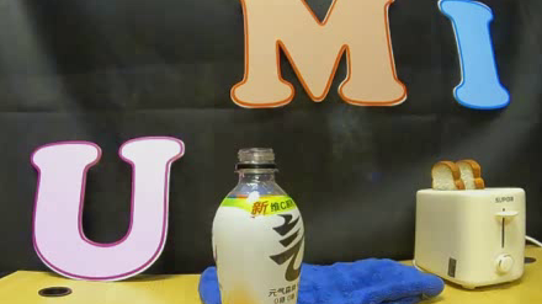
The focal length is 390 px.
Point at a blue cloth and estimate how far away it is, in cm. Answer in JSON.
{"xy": [373, 284], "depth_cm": 47.8}
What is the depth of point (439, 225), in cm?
56.5
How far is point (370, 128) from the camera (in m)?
0.70
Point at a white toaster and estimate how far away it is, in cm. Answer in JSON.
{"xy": [466, 220], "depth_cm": 48.6}
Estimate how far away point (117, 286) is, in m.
0.62
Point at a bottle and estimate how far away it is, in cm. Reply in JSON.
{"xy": [259, 229], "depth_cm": 22.9}
